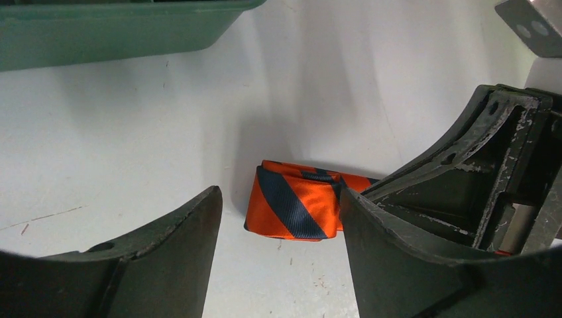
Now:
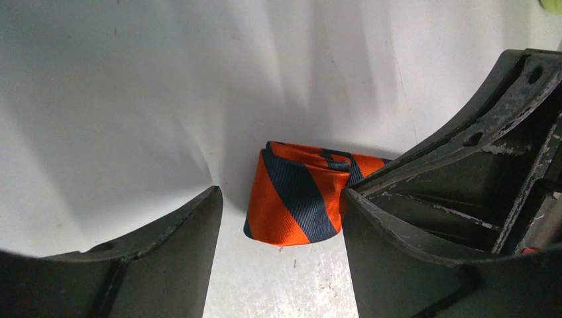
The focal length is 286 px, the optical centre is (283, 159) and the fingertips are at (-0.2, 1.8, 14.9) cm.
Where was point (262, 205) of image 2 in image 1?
[258, 208]
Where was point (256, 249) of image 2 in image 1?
[258, 246]
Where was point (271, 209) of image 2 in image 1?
[266, 211]
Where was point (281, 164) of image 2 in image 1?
[274, 177]
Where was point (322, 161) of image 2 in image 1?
[309, 176]
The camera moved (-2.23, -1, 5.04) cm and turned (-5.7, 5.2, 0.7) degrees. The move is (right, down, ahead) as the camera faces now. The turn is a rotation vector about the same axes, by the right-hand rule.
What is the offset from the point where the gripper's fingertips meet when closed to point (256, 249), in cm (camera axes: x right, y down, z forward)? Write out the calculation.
Same point in image 1: (258, 246)
Lens distortion: small
Without the rotation = (258, 246) rotated by (5.7, -5.2, -0.7) degrees = (233, 217)
Shift in y = 217 - 249 = -32 px
Pixels from centre = 217 - 159 = 58 px
Depth = (focal length × move down - pixels from centre × move ahead) / shift = (286 × (-1) - 58 × 5.04) / (-32) = (-286 - 292.32) / (-32) = -578.32 / (-32) = 18.1 cm
Right of the camera = (x - centre x) × depth / focal length = (256 - 283) × 18.1 / 286 = -1.7 cm
Down from the camera = (y - centre y) × depth / focal length = (249 - 159) × 18.1 / 286 = 5.7 cm
From the fingertips = (right, down, depth) - fingertips = (-1.7, 5.7, 18.1) - (-0.2, 1.8, 14.9) = (-1.5, 3.9, 3.2) cm
Would closing now pinch that exact spot? no
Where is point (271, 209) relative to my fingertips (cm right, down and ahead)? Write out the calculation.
Same point in image 1: (266, 211)
Lens distortion: small
Without the rotation = (266, 211) rotated by (5.7, -5.2, -0.7) degrees = (241, 183)
Shift in x = 241 - 271 = -30 px
Pixels from centre = 241 - 283 = -42 px
Depth = (focal length × move right - pixels from centre × move ahead) / shift = (286 × (-2.23) - (-42) × 5.04) / (-30) = (-637.78 - (-211.68)) / (-30) = -426.1 / (-30) = 14.2 cm
Right of the camera = (x - centre x) × depth / focal length = (271 - 283) × 14.2 / 286 = -0.6 cm
Down from the camera = (y - centre y) × depth / focal length = (209 - 159) × 14.2 / 286 = 2.5 cm
From the fingertips = (right, down, depth) - fingertips = (-0.6, 2.5, 14.2) - (-0.2, 1.8, 14.9) = (-0.4, 0.7, -0.7) cm
Would closing now pinch that exact spot? yes
